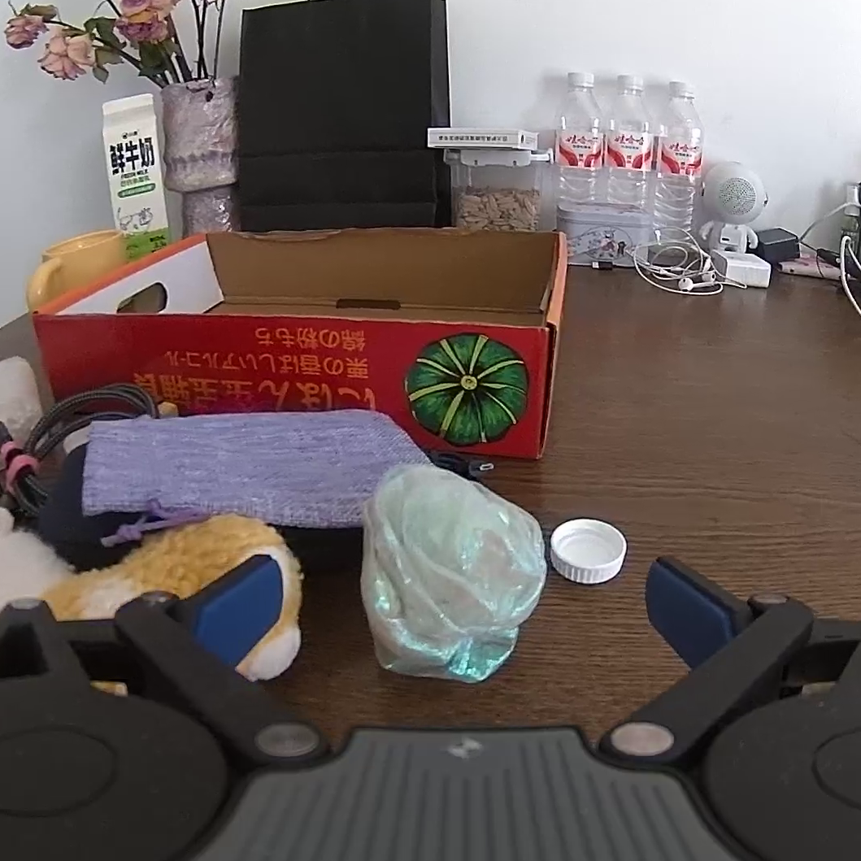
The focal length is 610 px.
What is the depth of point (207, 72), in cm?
61.7
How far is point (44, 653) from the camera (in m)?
0.06
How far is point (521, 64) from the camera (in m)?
0.67
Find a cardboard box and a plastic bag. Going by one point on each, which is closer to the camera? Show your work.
Cardboard box: at (432, 329), depth ≈ 27.2 cm
Plastic bag: at (454, 564), depth ≈ 16.5 cm
Comparison: 16.5 < 27.2
Closer: plastic bag
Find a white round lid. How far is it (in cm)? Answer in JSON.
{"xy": [589, 550], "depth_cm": 22.9}
